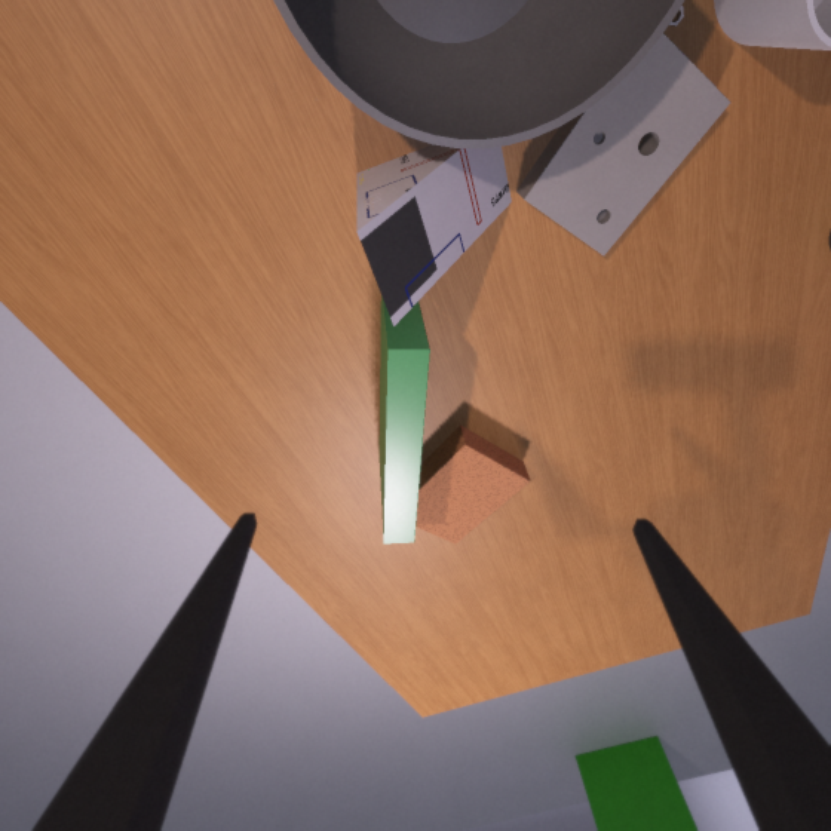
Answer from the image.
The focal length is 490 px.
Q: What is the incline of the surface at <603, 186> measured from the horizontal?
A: 0°
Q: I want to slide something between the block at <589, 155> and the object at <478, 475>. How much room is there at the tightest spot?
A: 8.0 inches
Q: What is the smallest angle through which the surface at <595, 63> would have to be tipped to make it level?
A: 80°
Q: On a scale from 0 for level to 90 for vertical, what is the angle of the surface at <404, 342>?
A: 89°
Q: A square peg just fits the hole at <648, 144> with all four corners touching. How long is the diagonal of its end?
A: 0.6 inches
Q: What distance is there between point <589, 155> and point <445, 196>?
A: 4.5 inches
